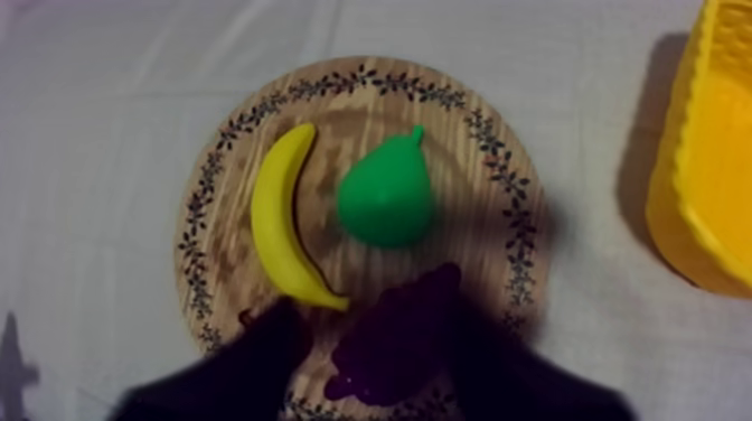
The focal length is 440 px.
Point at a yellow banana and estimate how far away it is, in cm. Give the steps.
Position in the image: (281, 224)
Edges: (275, 143), (307, 303)
Size in pixels = √((307 - 275)² + (303 - 143)²) = 163 px
True size ≈ 12.3 cm
Distance = focal length × true size / size in pixels = 440 × 12.3 / 163 = 33.2 cm
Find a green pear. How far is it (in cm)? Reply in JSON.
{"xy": [386, 202], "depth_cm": 28.6}
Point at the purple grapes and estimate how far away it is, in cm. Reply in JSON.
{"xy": [397, 331], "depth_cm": 26.8}
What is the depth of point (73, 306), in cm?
37.6
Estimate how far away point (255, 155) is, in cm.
35.5
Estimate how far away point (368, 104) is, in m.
0.344
